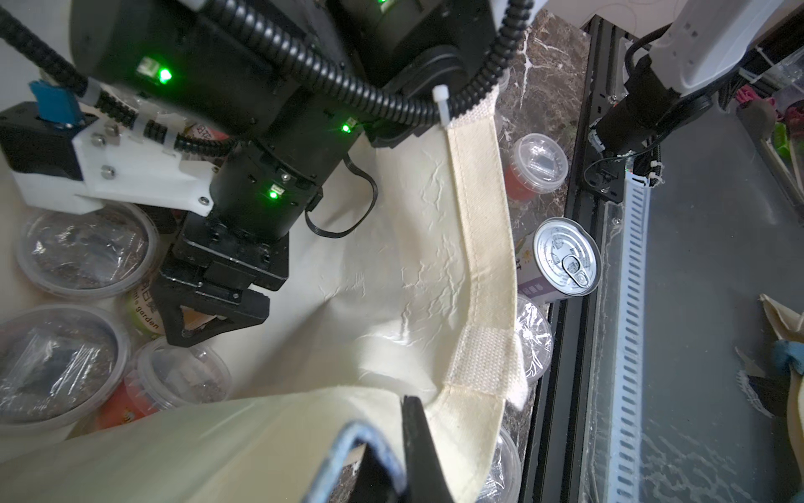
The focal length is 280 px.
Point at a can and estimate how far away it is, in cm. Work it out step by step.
Position in the image: (557, 254)
Opposite edges: (549, 218), (563, 298)
Size in pixels = sqrt((563 - 549)**2 + (298 - 218)**2) = 81 px
Actual size ~ 7.4 cm
Distance = focal length * actual size / size in pixels = 280 * 7.4 / 81 = 25.6 cm
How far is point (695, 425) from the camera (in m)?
0.332
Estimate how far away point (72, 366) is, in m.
0.174
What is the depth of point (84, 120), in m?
0.129
